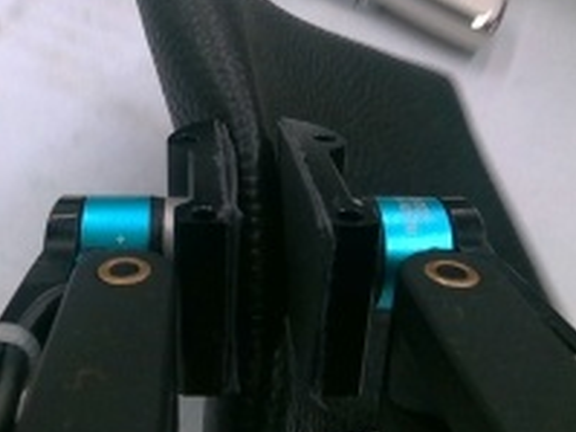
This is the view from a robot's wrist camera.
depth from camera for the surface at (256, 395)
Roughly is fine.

The surface at (256, 395) sits about 10 cm away.

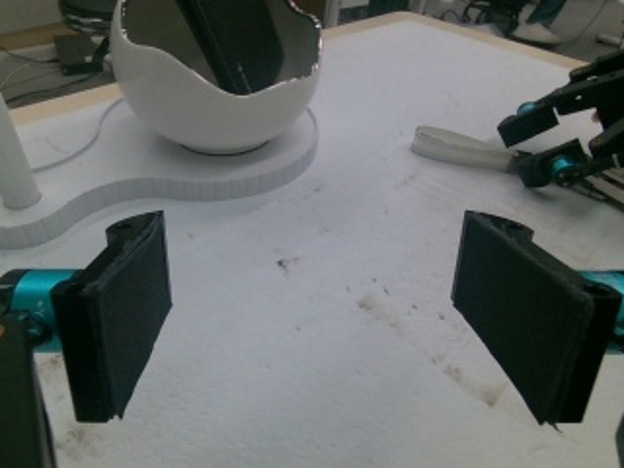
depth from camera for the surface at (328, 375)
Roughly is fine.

The surface at (328, 375) sits about 19 cm away.

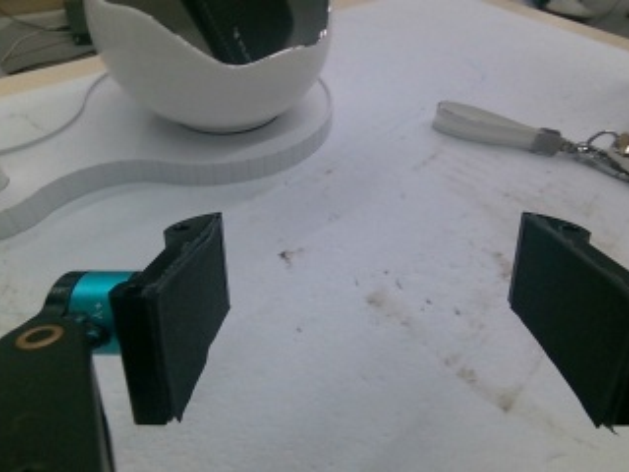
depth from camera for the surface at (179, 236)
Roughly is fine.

The surface at (179, 236) sits about 9 cm away.

